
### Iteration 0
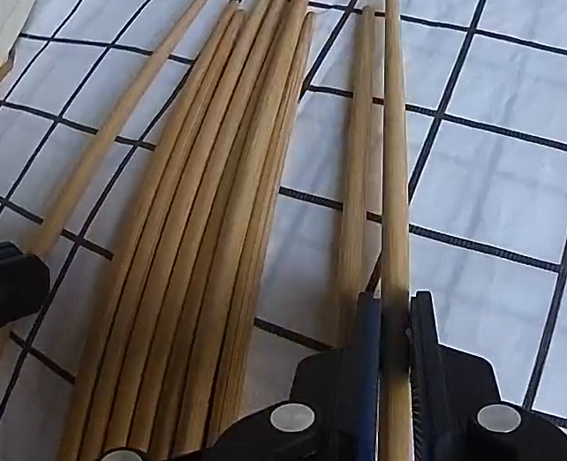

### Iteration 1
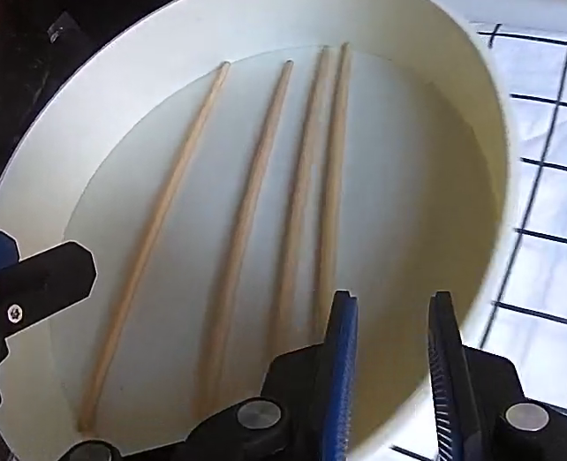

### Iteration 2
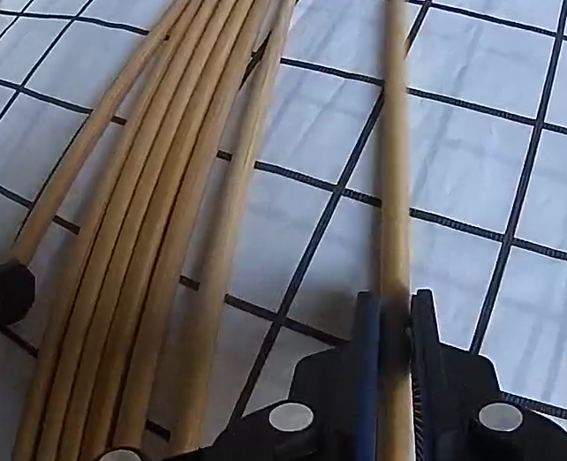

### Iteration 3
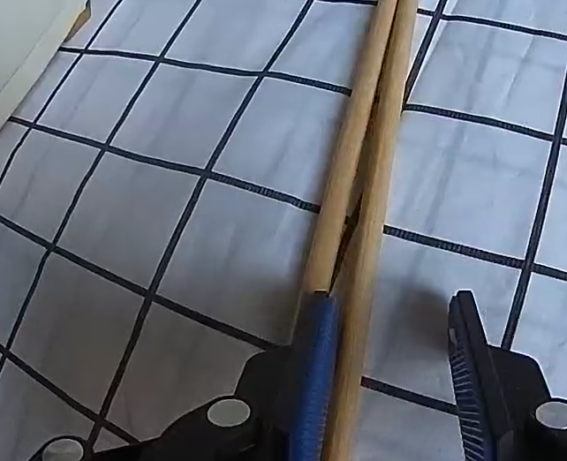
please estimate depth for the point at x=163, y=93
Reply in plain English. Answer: Approximately 18.5 cm.
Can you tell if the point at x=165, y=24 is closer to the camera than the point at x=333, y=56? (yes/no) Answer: no
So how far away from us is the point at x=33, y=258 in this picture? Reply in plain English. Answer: 17.3 cm or so.
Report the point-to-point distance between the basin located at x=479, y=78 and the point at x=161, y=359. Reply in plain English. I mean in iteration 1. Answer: 19.9 cm
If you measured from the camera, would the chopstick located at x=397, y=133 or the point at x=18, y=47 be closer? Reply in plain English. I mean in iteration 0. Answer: I'd say the chopstick located at x=397, y=133.
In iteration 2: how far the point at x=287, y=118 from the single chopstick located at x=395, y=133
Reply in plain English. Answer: 3.4 cm
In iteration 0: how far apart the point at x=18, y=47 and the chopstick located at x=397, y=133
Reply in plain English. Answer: That's roughly 20.2 cm.
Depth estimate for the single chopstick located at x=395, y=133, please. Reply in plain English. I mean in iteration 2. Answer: The single chopstick located at x=395, y=133 sits about 14.9 cm away.
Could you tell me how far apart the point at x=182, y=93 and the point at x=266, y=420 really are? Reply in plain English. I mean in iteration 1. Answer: That's roughly 30.5 cm.
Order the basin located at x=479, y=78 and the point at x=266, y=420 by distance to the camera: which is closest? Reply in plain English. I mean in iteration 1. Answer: That would be the point at x=266, y=420.
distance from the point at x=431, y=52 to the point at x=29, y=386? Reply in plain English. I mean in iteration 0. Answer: About 17.0 cm, straight-line.
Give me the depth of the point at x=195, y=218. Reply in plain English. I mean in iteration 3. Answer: About 15.8 cm from the camera.
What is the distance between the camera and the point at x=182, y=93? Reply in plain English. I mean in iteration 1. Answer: It's roughly 35.3 cm from the lens.
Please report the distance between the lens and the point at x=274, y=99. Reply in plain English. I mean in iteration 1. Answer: It's 31.0 cm away.
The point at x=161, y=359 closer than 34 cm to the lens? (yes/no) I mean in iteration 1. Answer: yes
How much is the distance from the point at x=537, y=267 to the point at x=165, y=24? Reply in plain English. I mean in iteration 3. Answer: approx 16.3 cm
